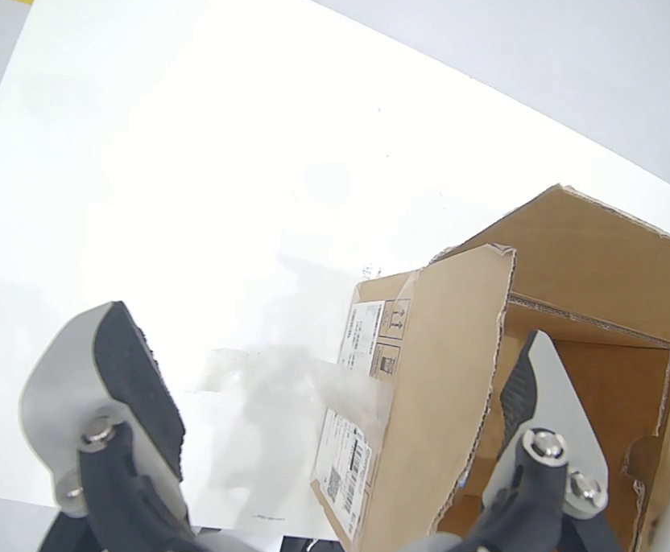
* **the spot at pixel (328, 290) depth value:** 44 cm
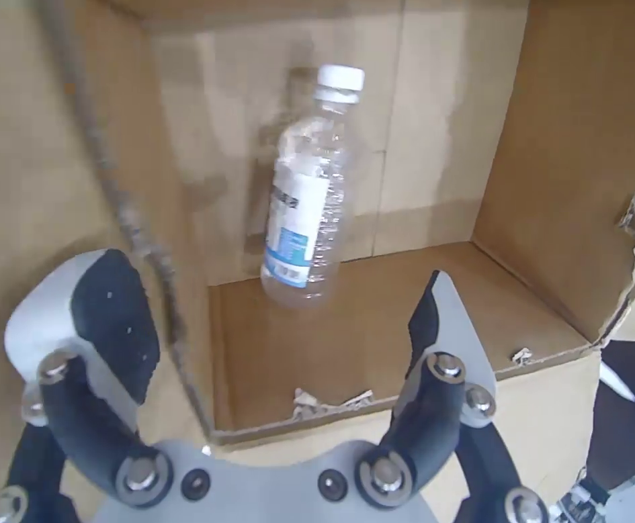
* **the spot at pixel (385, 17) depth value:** 23 cm
